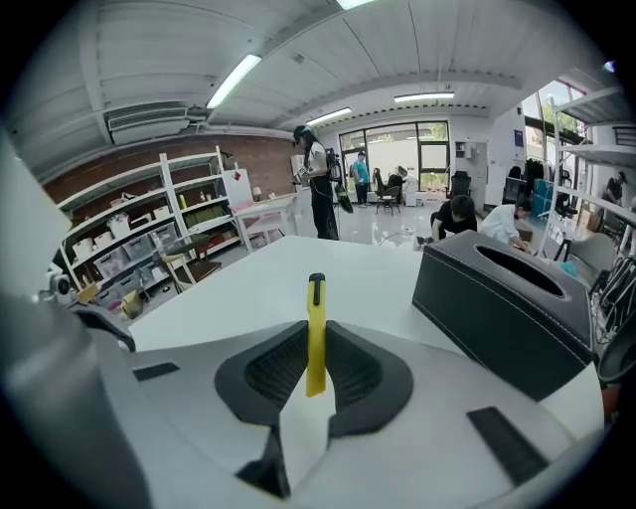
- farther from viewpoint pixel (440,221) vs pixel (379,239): Pixel (379,239).
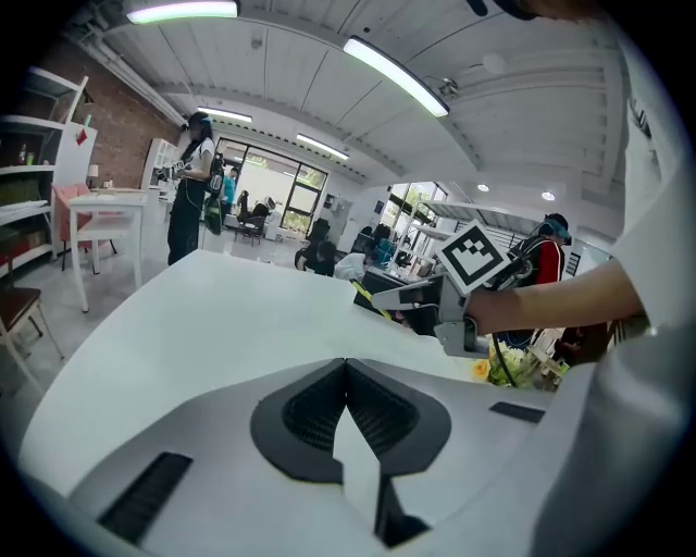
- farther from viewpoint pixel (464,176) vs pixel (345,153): Pixel (345,153).
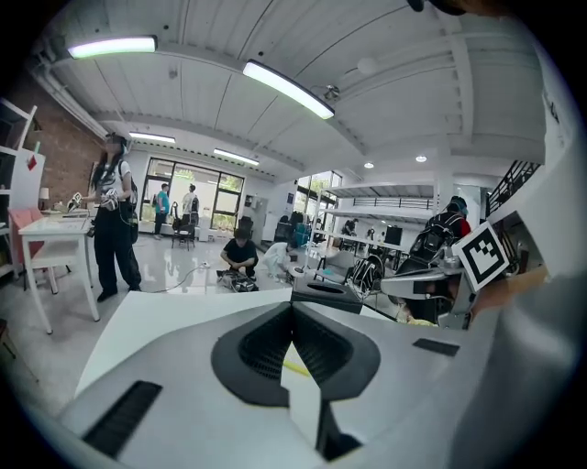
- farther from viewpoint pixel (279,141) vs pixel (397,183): Pixel (279,141).
